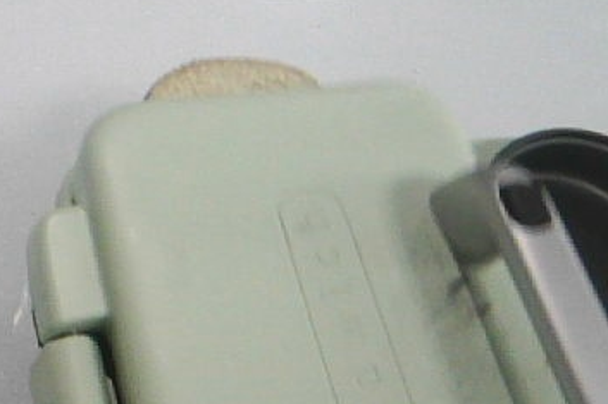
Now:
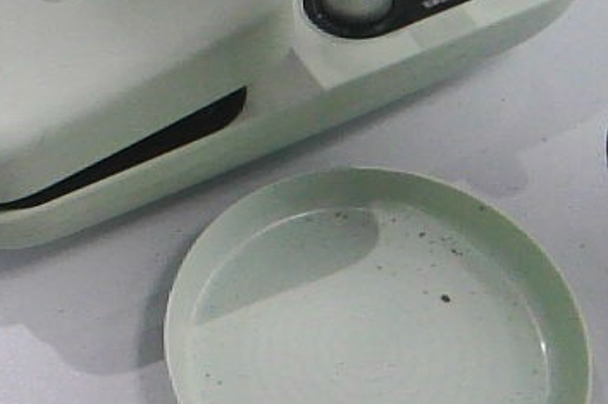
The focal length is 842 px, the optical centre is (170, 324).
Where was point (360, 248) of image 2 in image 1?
out of view
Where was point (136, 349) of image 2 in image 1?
out of view
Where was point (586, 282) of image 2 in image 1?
out of view
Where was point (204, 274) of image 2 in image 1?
out of view
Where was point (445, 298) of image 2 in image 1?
out of view
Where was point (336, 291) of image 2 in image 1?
out of view
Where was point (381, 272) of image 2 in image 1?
out of view
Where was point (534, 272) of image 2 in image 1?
out of view
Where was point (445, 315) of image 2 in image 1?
out of view
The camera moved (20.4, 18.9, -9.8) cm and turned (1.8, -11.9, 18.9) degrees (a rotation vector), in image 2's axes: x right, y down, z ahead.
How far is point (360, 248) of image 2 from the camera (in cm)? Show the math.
Match in image 1: out of view, so can't triangulate
Depth by eye ≈ 41.2 cm
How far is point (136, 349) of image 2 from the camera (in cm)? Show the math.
Match in image 1: out of view, so can't triangulate
Depth by eye ≈ 39.7 cm
